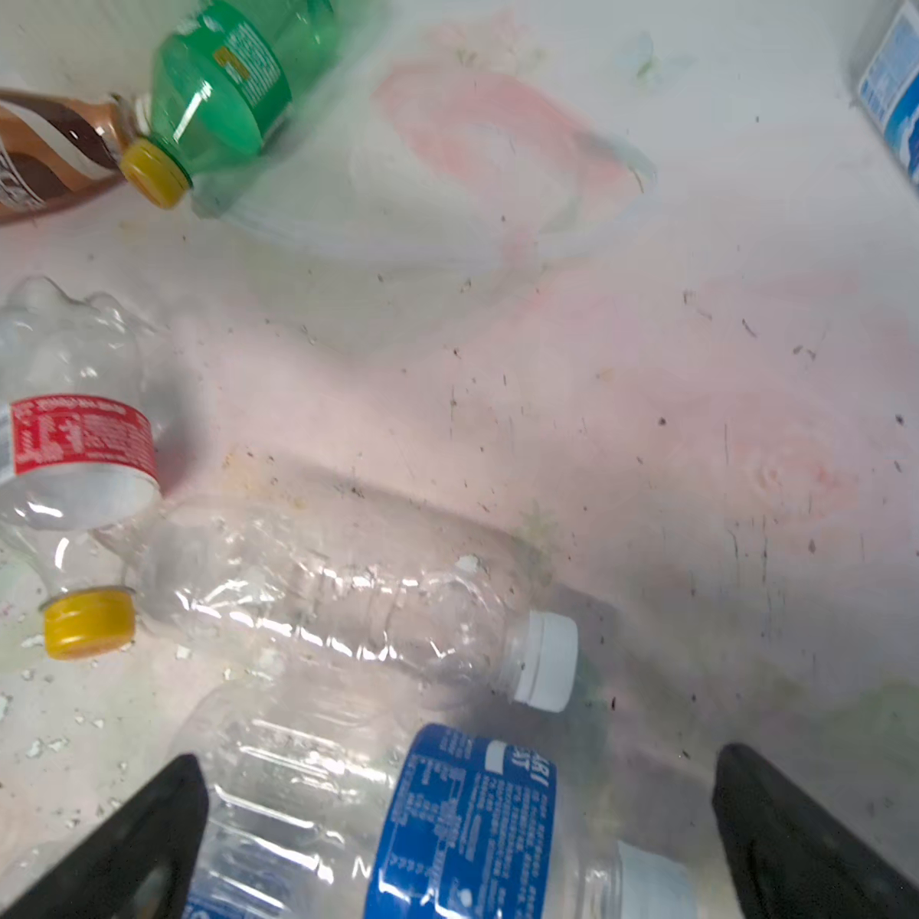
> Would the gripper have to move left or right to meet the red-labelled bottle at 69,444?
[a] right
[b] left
[b] left
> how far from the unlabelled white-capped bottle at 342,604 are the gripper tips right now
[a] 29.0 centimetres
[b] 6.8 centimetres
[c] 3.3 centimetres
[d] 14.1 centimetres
[d] 14.1 centimetres
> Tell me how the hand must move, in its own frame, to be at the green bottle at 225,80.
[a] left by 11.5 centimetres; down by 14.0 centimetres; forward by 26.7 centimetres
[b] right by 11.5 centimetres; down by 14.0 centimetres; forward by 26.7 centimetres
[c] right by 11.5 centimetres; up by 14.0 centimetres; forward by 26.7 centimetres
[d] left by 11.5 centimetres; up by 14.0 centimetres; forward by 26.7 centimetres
[d] left by 11.5 centimetres; up by 14.0 centimetres; forward by 26.7 centimetres
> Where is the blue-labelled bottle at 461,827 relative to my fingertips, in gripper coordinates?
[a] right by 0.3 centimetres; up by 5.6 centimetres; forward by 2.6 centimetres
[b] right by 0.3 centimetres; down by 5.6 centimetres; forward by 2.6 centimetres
[b] right by 0.3 centimetres; down by 5.6 centimetres; forward by 2.6 centimetres
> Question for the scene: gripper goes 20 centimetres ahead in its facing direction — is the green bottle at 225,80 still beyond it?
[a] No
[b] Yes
[b] Yes
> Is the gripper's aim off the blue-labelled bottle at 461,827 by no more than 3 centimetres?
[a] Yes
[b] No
[b] No
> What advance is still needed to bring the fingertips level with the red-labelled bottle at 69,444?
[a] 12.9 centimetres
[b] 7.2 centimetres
[a] 12.9 centimetres
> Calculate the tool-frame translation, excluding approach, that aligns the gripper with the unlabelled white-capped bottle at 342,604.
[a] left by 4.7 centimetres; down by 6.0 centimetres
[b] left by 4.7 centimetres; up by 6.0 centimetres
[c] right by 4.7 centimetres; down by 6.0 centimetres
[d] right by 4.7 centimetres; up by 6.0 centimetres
[a] left by 4.7 centimetres; down by 6.0 centimetres
